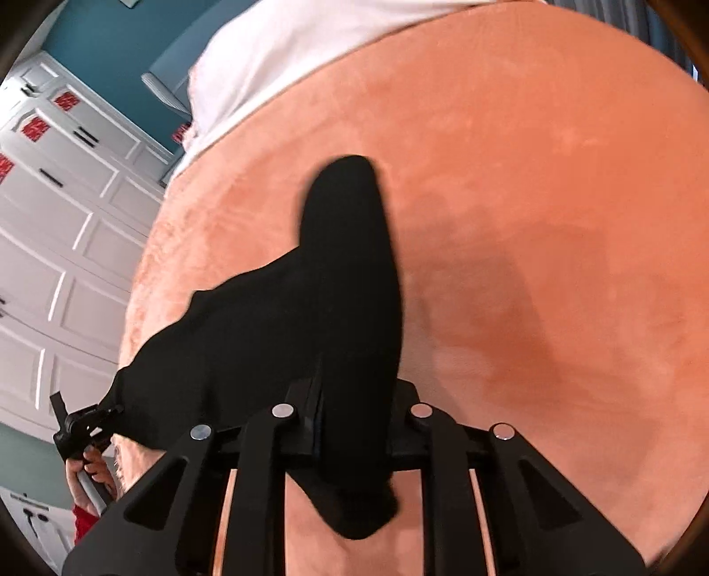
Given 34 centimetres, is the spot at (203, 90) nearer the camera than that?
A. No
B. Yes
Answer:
A
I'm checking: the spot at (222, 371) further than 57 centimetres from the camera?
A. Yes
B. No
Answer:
B
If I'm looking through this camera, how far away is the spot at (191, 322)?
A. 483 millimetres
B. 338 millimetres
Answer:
B
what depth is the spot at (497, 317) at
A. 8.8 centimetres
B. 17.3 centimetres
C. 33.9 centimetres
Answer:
B
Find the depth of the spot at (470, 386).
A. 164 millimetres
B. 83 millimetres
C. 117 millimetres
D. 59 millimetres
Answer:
A
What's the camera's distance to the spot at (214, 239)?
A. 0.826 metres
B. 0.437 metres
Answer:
B
